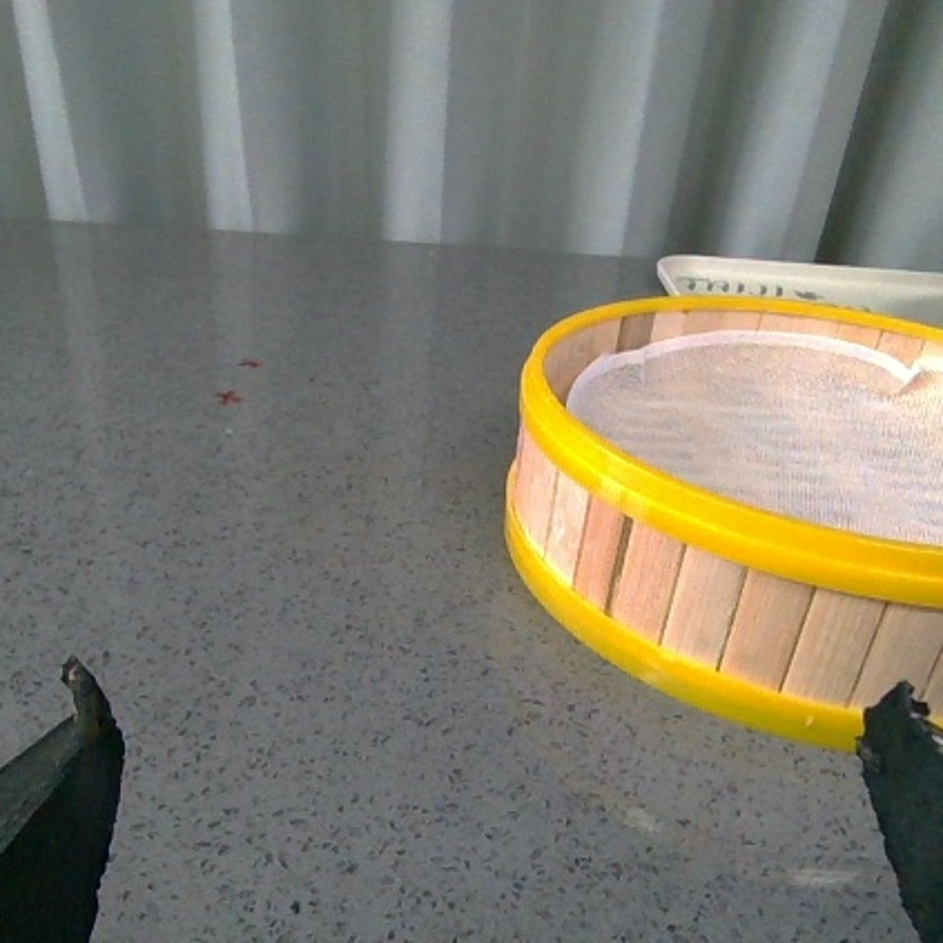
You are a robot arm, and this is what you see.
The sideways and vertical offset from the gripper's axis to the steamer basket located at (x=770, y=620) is 9.2 cm to the right and 7.0 cm down.
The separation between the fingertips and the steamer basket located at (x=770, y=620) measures 16.9 cm.
